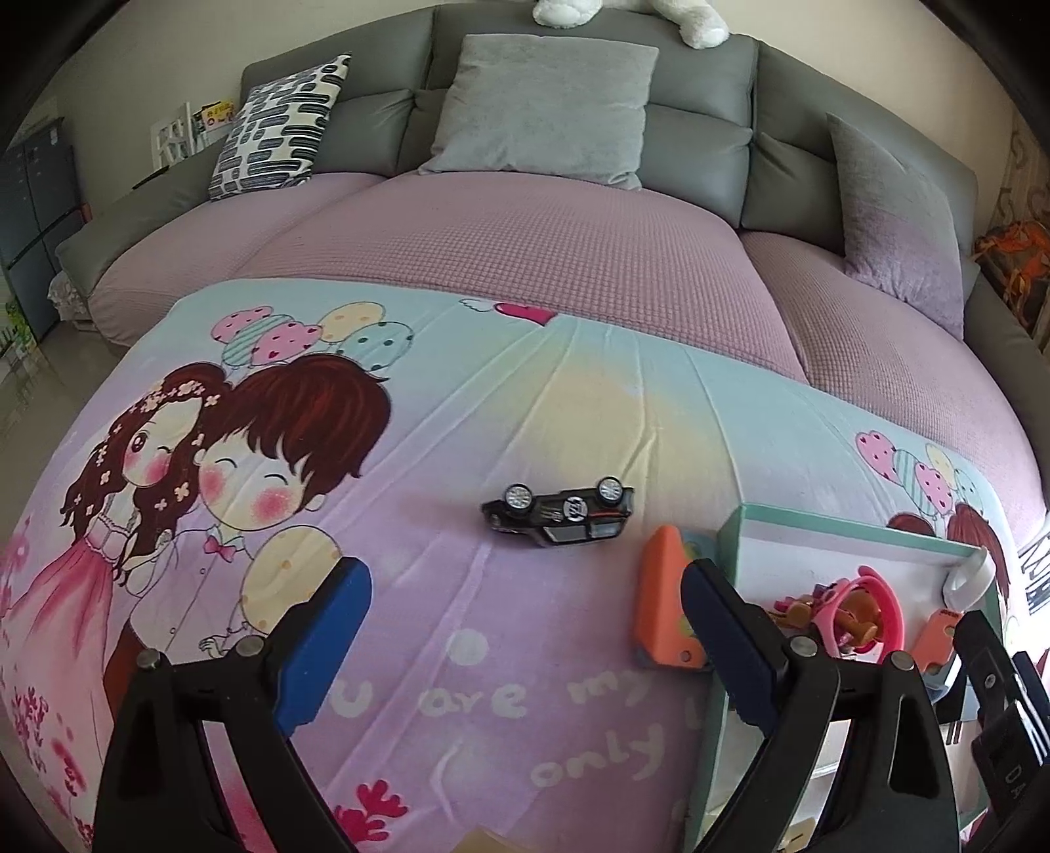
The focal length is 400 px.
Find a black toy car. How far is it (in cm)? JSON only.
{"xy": [560, 516], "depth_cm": 18.2}
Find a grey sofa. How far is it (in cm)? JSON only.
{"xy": [526, 250], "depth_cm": 40.5}
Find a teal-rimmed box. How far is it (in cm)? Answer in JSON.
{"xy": [820, 525], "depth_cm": 18.0}
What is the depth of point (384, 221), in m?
0.46
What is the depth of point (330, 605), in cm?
8.4
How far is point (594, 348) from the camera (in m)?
0.30
